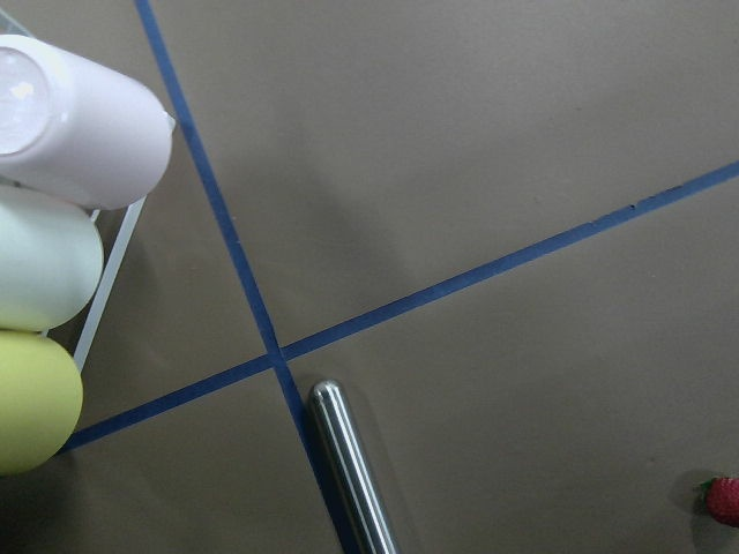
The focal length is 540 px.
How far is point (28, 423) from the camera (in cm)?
24.4
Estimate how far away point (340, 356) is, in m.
0.363
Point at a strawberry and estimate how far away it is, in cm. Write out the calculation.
Position in the image: (722, 489)
Opposite edges: (719, 477), (719, 522)
Apparent span = 522 - 477 = 45 px
Actual span ≈ 2.7 cm
Depth = focal length · actual span / apparent span = 540 · 2.7 / 45 = 32.4 cm
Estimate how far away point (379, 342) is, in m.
0.363
